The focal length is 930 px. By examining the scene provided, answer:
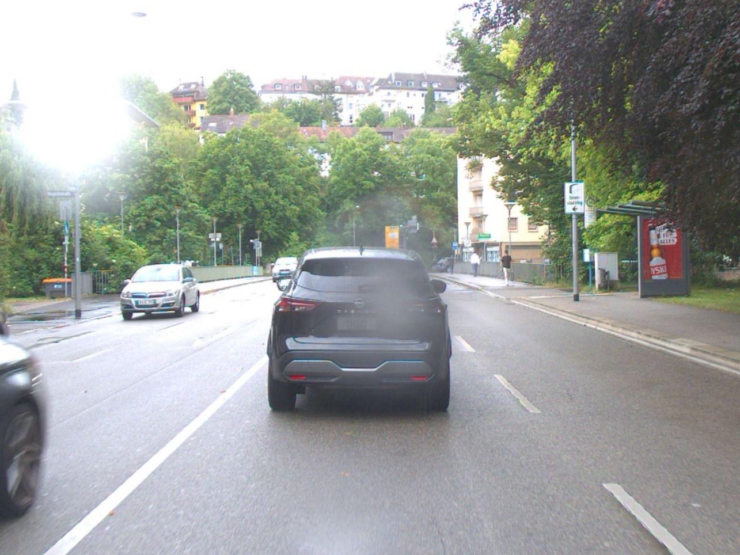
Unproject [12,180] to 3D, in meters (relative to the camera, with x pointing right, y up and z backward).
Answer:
(-14.98, 3.88, -39.43)

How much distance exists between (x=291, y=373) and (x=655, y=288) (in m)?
21.3

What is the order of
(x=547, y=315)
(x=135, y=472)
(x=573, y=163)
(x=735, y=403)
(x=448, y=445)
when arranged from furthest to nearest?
(x=573, y=163)
(x=547, y=315)
(x=735, y=403)
(x=448, y=445)
(x=135, y=472)

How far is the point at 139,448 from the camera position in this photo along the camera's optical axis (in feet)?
25.2

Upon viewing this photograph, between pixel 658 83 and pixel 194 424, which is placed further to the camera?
pixel 658 83

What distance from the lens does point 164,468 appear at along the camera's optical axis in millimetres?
6949

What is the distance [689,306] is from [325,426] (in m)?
16.1

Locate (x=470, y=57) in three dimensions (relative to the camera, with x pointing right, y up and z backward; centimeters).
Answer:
(445, 925, -4072)

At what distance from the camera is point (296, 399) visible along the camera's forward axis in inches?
349

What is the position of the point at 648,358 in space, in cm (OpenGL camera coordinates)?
(421, -117, -1397)

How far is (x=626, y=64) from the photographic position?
1908 centimetres

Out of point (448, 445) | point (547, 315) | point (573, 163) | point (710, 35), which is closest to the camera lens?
point (448, 445)

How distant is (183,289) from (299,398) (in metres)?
18.8

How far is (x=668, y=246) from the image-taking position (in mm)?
27634

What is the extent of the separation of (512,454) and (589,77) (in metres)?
12.2

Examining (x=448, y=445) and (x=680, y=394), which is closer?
(x=448, y=445)

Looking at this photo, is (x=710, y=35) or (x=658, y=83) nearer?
(x=710, y=35)

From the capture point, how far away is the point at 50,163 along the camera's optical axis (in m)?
40.9

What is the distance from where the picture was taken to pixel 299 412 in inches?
345

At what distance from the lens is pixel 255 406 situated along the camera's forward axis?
9761mm

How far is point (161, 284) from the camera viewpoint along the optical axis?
26813 mm

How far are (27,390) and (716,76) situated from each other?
468 inches

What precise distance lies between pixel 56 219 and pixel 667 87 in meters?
30.1
